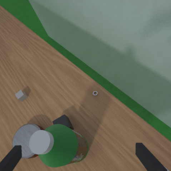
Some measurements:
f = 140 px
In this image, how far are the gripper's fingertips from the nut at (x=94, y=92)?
Roughly 292 mm.

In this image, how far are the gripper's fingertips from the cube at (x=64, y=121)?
Roughly 241 mm.

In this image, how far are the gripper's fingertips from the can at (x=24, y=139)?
Roughly 290 mm.

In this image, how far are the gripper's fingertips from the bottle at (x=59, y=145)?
Roughly 100 mm.

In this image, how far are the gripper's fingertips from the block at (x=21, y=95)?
Roughly 365 mm.

